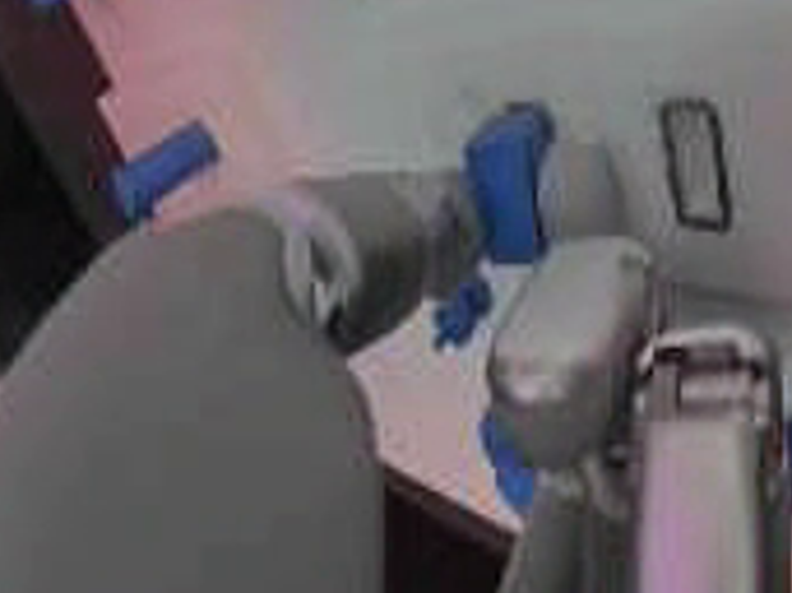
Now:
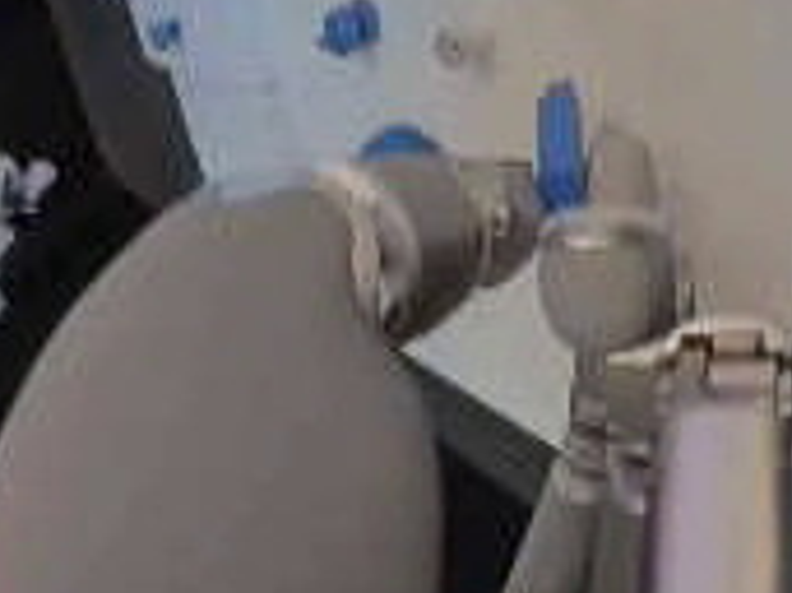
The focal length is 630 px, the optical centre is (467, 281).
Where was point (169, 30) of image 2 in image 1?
hidden
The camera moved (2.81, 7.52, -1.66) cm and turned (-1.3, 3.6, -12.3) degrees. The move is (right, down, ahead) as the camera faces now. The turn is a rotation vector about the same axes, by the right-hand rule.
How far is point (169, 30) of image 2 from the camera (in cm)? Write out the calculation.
Same point in image 1: hidden, so can't triangulate
Estimated depth ≈ 30.9 cm
